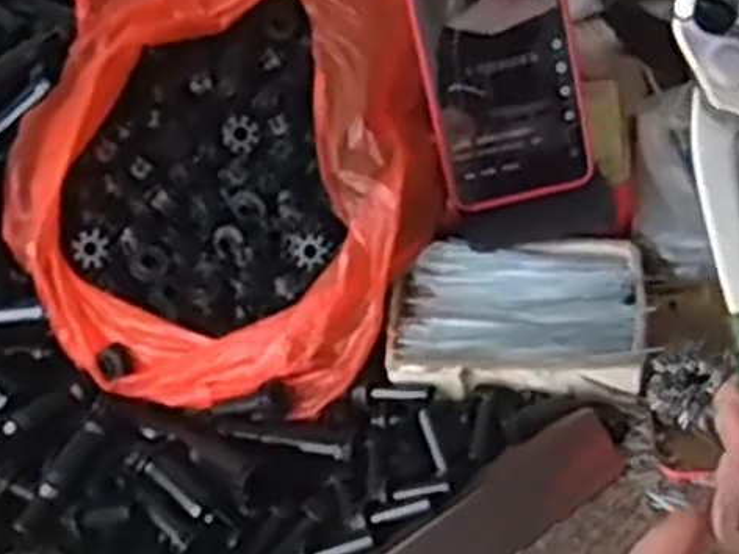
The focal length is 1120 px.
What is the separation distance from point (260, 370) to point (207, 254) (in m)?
0.076

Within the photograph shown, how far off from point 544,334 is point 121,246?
0.716 feet

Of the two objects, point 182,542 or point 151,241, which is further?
point 151,241

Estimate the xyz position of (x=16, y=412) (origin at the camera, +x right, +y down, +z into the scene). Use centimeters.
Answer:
(-17.2, 6.7, 58.0)

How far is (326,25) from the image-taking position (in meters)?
0.571

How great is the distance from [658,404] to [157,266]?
0.856ft

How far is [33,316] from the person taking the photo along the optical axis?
60.3 cm

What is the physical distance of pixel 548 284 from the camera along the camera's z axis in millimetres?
575

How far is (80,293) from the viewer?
581 millimetres

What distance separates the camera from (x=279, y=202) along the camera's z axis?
0.593 metres

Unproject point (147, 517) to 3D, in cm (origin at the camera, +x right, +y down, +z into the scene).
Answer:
(-10.0, 11.0, 52.7)

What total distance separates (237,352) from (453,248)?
0.124m

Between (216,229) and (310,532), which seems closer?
(310,532)

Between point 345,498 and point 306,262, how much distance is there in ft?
0.391

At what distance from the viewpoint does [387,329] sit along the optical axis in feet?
1.822

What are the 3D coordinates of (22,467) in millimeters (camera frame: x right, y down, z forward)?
(-166, 92, 567)

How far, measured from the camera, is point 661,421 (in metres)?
0.529

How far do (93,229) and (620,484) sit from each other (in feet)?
0.966

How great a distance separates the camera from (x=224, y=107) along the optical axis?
61.7 centimetres

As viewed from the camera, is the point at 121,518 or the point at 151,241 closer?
the point at 121,518

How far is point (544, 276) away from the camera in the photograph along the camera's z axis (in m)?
0.578
